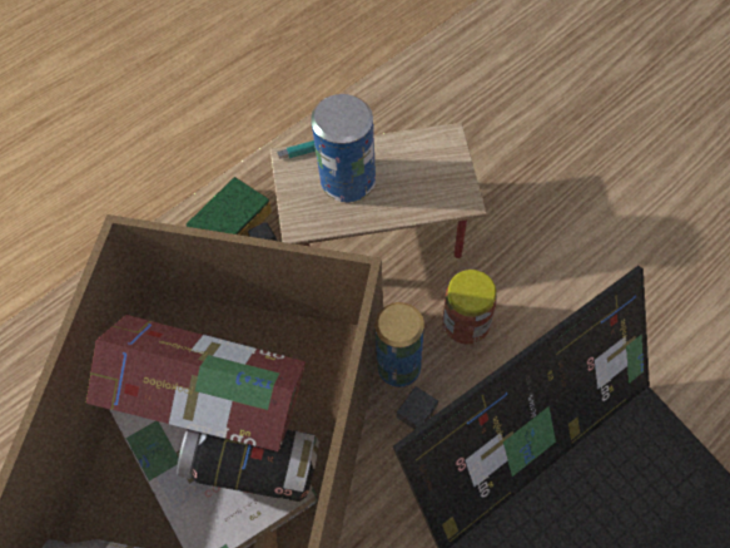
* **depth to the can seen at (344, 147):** 836 mm
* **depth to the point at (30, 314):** 1013 mm
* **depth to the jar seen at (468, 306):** 890 mm
